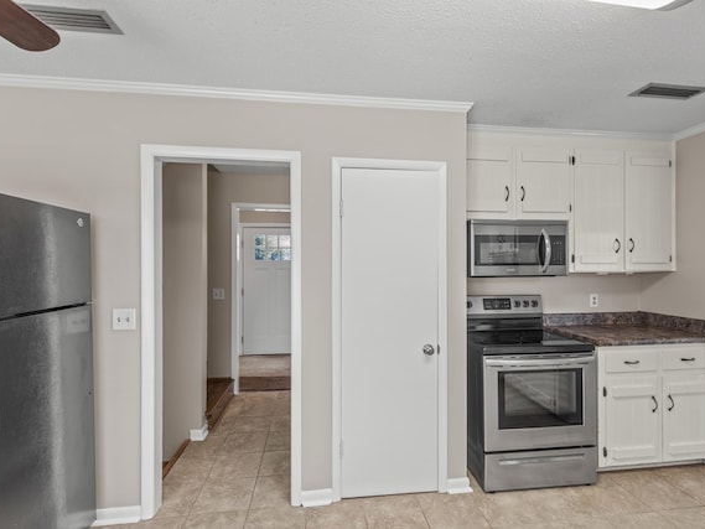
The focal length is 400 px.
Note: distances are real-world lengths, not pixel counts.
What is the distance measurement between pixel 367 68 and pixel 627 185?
2285 mm

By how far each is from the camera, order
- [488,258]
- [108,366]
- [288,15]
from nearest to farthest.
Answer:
[288,15], [108,366], [488,258]

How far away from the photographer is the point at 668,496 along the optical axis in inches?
96.3

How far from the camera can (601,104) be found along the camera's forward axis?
8.27ft

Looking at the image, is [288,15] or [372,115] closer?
[288,15]

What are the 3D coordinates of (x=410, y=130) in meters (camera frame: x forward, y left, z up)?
(2.50, -0.37, 0.84)

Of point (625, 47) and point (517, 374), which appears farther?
point (517, 374)

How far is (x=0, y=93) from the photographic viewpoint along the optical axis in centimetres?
224

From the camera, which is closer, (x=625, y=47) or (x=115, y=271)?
(x=625, y=47)

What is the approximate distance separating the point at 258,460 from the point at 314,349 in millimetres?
1170

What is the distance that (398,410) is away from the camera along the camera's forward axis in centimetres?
250

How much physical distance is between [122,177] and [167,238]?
3.70ft

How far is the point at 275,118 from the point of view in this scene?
2.42 m

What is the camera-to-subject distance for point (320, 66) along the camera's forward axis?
206 cm

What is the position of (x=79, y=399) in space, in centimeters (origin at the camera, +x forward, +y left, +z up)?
(215, 142, -70)

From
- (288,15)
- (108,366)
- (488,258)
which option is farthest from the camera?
(488,258)

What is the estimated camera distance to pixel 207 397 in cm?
413

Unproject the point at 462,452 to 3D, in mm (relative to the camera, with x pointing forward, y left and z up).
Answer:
(2544, -705, -1199)

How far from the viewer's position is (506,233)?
111 inches

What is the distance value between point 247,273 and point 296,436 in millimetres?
3956

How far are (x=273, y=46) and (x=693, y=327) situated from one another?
3405 mm

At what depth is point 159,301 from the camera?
2431 mm

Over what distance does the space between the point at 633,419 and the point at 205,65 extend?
3422 millimetres
